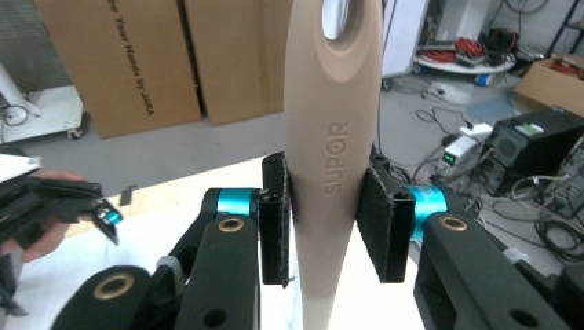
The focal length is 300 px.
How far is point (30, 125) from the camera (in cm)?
176.4
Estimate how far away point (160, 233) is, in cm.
52.5
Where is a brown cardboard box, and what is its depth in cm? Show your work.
Position in the image: (119, 37)
Edge pixels: (67, 69), (186, 47)
Apparent size = √((186 − 67)² + (69 − 47)²) = 121 px
True size ≈ 59.6 cm
Depth = focal length × true size / apparent size = 300 × 59.6 / 121 = 147.8 cm
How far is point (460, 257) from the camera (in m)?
0.058
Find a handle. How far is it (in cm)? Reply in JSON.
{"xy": [334, 66], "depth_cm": 7.2}
